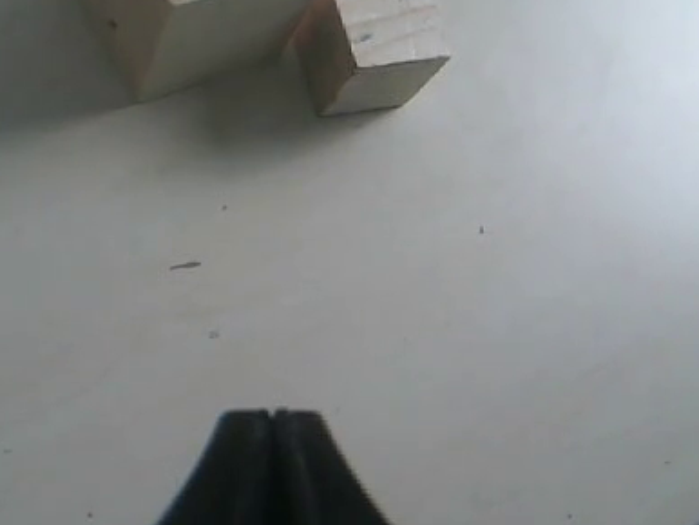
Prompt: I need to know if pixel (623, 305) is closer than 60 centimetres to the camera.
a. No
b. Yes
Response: b.

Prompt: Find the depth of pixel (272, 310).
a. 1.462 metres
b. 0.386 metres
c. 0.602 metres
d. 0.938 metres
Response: b.

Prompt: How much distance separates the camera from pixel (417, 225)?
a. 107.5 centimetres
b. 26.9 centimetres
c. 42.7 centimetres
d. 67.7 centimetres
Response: c.

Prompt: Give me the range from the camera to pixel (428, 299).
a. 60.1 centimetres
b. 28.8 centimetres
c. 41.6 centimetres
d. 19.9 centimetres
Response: c.

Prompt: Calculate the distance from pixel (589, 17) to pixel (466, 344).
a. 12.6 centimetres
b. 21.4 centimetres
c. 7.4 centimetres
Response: b.

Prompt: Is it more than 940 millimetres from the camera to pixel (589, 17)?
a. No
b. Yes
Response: a.

